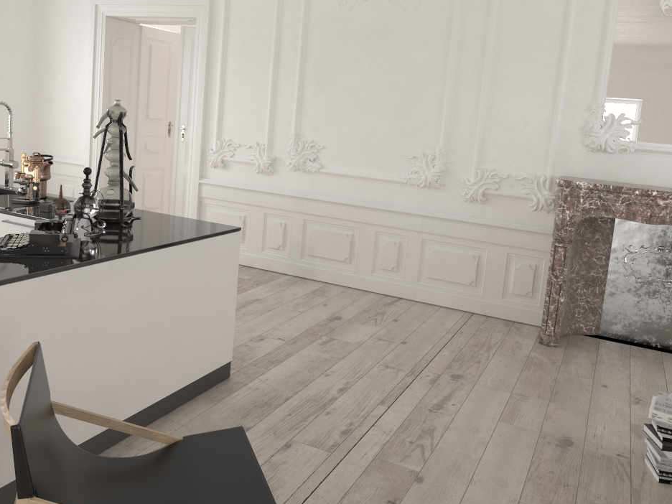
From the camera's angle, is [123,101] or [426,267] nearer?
[426,267]

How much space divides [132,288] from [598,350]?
139 inches

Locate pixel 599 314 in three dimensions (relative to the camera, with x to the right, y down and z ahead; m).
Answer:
(2.10, 0.50, 5.14)

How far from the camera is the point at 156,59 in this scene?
743 centimetres

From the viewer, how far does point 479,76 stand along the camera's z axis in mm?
5124

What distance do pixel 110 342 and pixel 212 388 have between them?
3.05ft

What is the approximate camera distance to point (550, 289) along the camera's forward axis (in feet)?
15.6

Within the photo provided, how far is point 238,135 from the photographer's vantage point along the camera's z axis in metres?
6.17

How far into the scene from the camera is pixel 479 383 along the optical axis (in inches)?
157

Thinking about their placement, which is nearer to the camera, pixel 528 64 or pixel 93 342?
pixel 93 342

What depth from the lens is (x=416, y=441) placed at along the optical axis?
3227 millimetres

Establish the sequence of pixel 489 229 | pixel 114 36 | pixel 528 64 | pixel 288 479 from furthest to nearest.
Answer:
1. pixel 114 36
2. pixel 489 229
3. pixel 528 64
4. pixel 288 479

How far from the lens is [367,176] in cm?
564

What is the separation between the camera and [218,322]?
354 centimetres

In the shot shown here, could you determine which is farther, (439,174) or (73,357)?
(439,174)

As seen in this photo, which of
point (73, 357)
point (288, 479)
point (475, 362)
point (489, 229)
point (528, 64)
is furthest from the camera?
point (489, 229)

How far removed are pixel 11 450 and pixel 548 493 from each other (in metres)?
2.20

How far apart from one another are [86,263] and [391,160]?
3.45 metres

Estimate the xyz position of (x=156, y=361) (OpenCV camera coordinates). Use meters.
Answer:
(-0.86, 0.52, 3.10)

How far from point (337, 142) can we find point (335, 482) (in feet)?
11.6

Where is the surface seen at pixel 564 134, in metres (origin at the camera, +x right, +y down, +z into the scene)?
(1.79, -0.92, 4.93)

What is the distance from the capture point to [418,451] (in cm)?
313

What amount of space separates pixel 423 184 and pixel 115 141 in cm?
286
